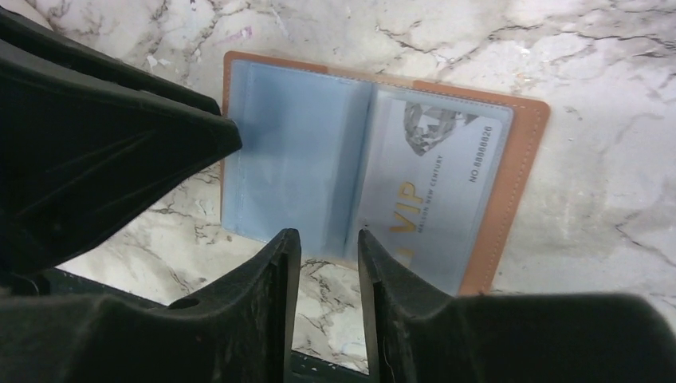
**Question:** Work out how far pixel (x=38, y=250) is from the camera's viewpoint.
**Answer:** roughly 10.8 cm

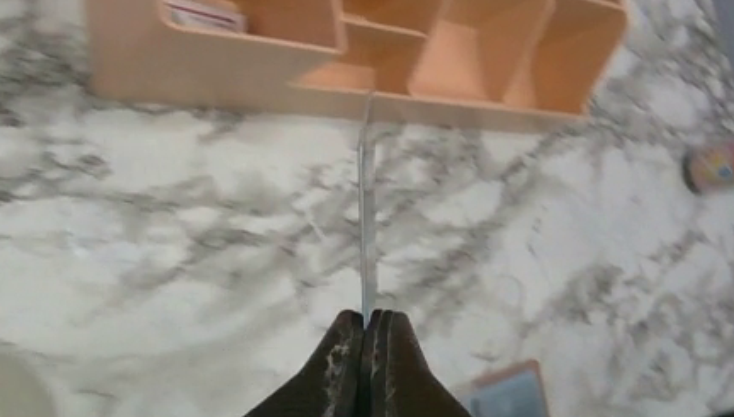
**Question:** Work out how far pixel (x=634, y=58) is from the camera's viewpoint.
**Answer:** roughly 65.0 cm

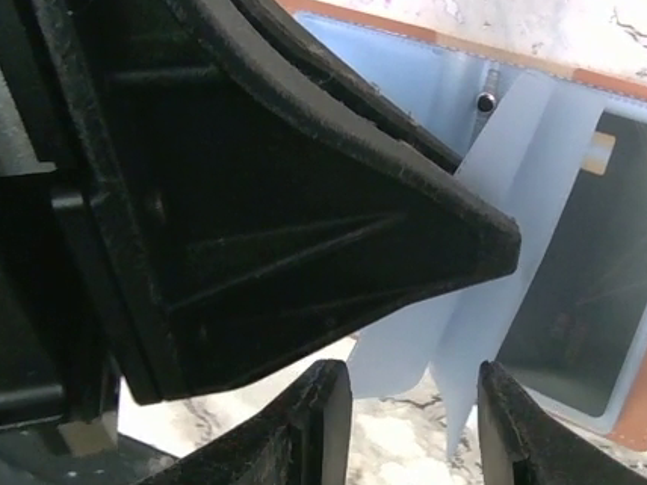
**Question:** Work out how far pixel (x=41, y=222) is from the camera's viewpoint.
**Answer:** roughly 10.8 cm

